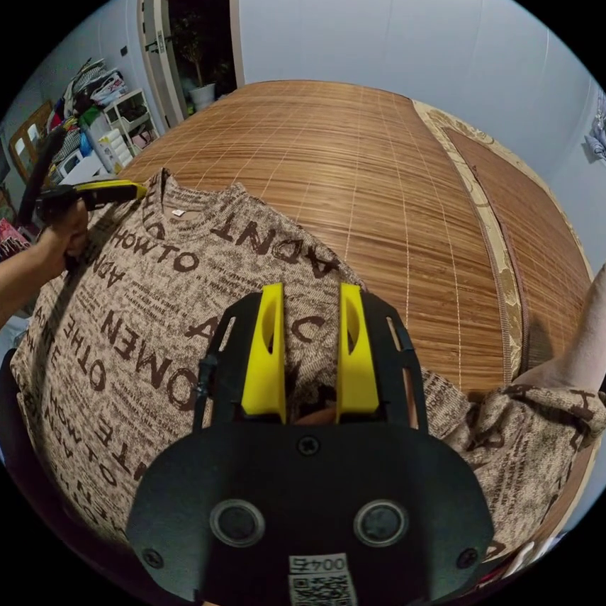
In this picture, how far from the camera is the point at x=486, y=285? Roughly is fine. About 21cm
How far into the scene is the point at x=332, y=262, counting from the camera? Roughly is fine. About 20cm
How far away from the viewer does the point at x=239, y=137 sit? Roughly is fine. About 36cm
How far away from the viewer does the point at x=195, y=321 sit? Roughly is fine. About 20cm
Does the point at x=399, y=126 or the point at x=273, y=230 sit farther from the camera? The point at x=399, y=126
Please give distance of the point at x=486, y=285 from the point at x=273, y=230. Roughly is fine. About 31cm
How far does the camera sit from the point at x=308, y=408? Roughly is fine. About 16cm
